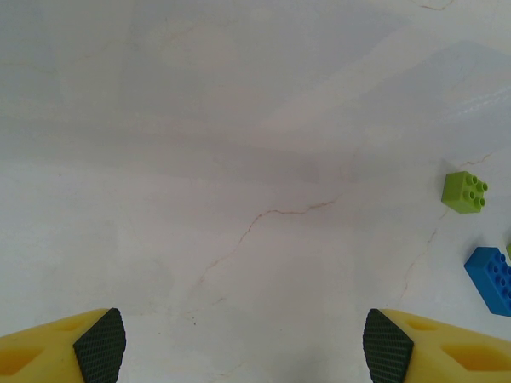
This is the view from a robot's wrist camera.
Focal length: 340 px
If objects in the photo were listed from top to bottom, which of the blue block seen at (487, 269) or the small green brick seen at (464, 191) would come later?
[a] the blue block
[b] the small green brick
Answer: a
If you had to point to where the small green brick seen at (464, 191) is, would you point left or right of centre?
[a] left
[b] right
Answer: b
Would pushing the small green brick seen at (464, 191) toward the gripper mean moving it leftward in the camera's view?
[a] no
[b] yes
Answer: b
